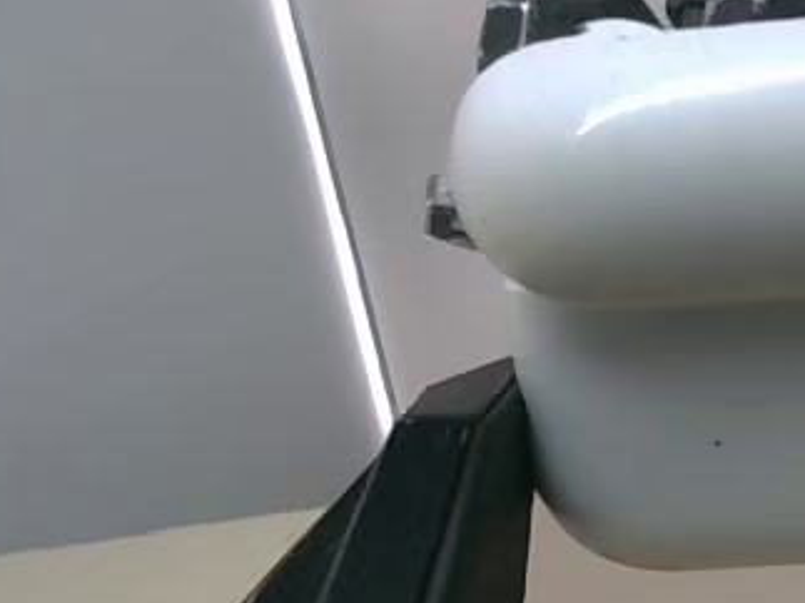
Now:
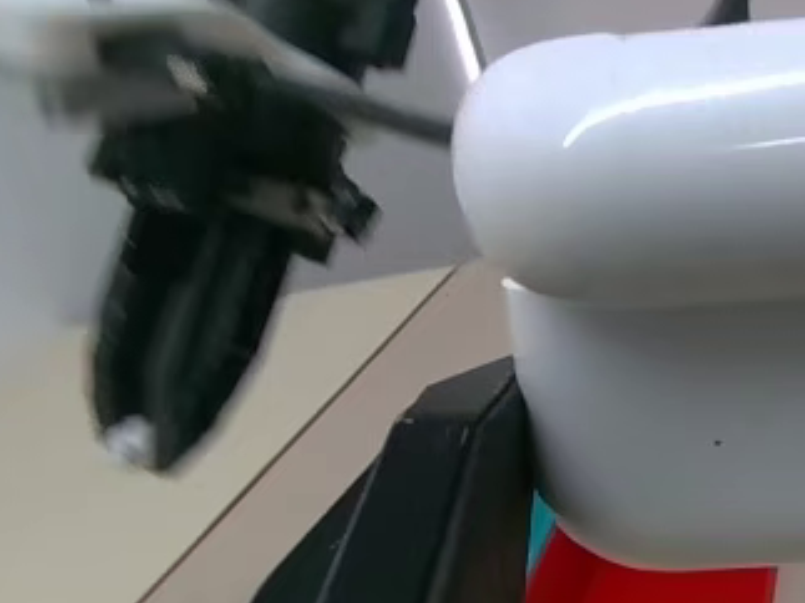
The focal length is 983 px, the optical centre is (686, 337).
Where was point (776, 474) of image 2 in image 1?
moved
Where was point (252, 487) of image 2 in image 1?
out of view
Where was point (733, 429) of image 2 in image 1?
moved
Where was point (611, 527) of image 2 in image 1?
on the gripper
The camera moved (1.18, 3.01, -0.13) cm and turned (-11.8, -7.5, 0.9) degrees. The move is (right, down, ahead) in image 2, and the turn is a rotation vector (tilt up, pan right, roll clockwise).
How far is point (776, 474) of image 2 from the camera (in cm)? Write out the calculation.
In image 1: it moved, so can't triangulate
Depth by eye: about 8.8 cm
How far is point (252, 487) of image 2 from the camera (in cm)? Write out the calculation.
In image 1: out of view, so can't triangulate
Depth by eye: about 49.9 cm
